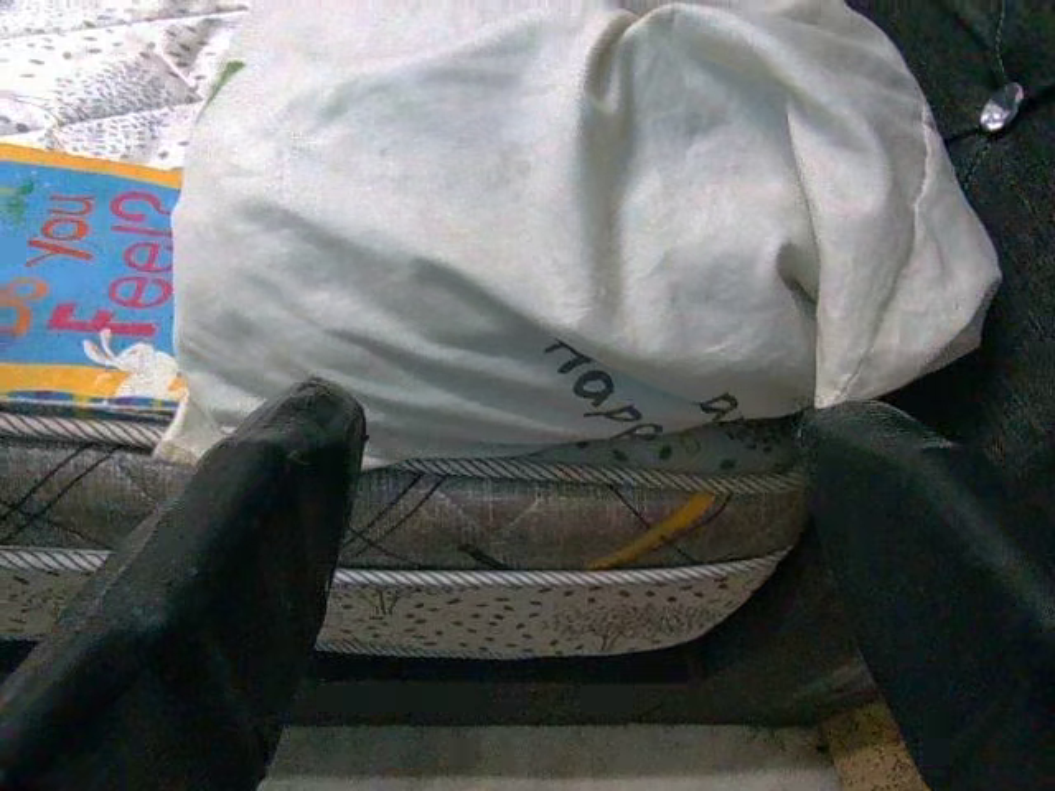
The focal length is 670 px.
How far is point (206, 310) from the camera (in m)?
0.265
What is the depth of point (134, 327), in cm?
32.1
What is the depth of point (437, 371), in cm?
25.7
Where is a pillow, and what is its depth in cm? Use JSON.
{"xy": [561, 215], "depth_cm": 22.9}
